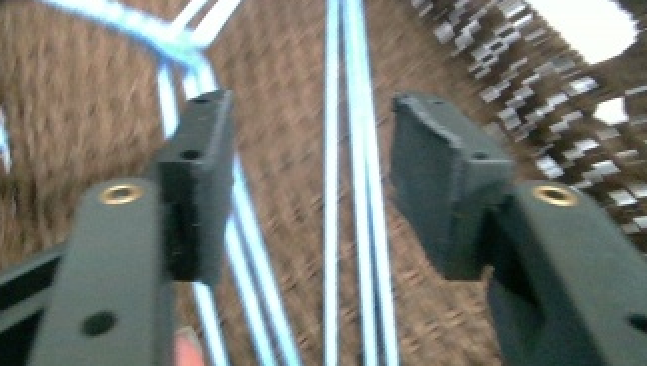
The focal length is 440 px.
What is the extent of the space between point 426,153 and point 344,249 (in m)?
0.12

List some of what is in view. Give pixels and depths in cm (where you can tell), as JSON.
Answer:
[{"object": "hangers", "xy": [352, 75]}, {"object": "basket floor", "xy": [64, 105], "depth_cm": 21.7}]

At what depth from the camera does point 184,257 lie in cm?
8.4

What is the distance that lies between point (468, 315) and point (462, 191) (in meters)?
0.14

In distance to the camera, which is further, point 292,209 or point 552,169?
point 552,169

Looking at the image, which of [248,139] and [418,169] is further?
[248,139]

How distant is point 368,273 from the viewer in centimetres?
20.8

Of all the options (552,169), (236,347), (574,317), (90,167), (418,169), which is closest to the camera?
(574,317)

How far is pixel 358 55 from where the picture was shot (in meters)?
0.26

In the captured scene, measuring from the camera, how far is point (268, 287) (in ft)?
0.65

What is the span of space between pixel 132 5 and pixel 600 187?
270mm

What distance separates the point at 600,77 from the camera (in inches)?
7.69

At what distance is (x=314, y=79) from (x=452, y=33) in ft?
0.28

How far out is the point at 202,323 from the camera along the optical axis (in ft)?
0.62

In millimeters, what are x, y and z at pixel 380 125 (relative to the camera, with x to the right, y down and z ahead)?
(31, -32, 240)

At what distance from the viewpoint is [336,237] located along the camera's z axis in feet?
0.70

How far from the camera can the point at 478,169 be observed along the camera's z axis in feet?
0.27

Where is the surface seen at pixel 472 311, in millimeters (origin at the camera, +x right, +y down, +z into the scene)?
(68, 58, 208)
